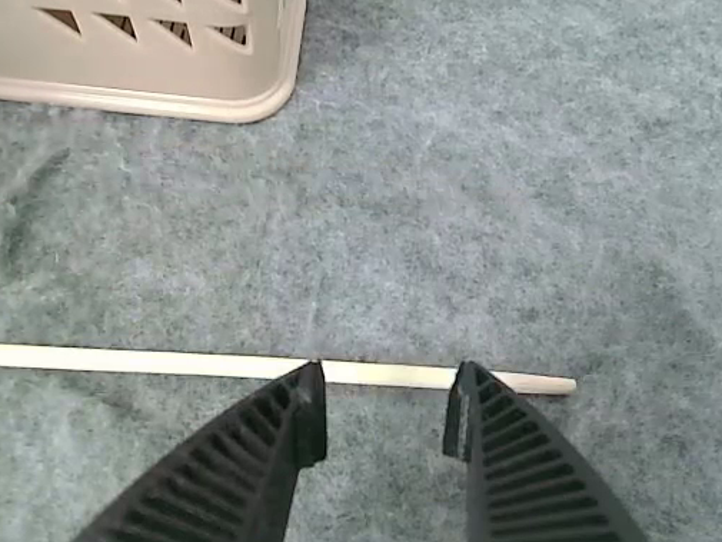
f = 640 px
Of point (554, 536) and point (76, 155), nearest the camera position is point (554, 536).
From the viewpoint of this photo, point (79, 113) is 20.6 cm away.
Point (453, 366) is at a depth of 17.9 cm.
